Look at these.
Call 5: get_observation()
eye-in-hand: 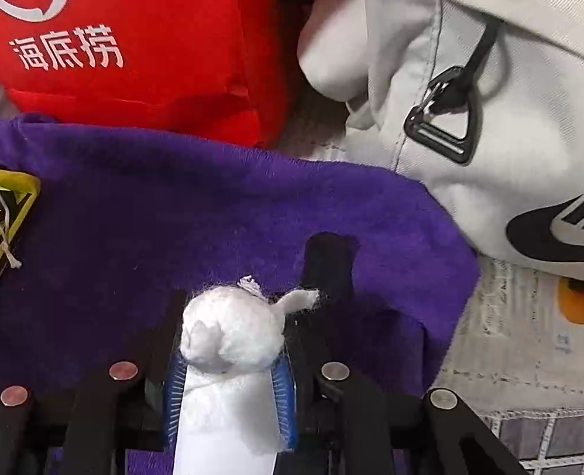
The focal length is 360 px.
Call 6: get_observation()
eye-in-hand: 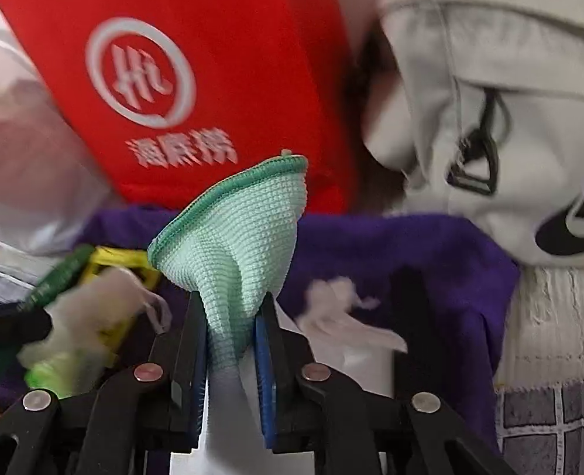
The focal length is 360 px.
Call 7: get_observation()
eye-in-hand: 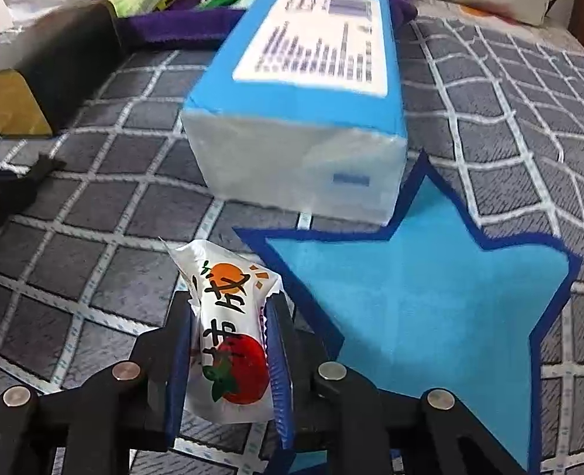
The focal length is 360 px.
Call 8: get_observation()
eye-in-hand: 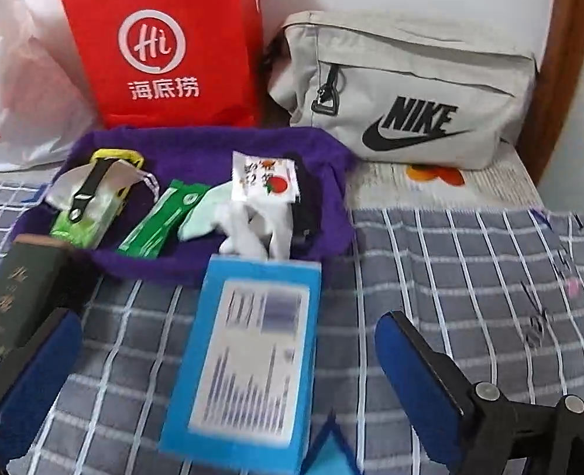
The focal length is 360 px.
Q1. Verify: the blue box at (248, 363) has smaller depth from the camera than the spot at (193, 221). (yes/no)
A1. Yes

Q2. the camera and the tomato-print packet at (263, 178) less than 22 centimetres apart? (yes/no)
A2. No

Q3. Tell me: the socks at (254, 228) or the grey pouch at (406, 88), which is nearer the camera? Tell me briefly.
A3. The socks is in front.

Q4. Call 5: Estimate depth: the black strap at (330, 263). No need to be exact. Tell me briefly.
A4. I'd estimate 16 centimetres.

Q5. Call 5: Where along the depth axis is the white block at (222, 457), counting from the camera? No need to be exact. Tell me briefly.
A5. About 11 centimetres from the camera.

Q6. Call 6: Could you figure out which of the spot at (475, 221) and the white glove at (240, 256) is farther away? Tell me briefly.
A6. That's the spot at (475, 221).

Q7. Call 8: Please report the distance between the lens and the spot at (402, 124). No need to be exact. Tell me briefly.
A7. 40 centimetres.

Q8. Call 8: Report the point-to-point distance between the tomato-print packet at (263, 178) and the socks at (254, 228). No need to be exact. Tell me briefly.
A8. Roughly 5 centimetres in a straight line.

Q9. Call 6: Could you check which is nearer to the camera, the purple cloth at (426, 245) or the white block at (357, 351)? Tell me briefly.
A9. Looks like the white block.

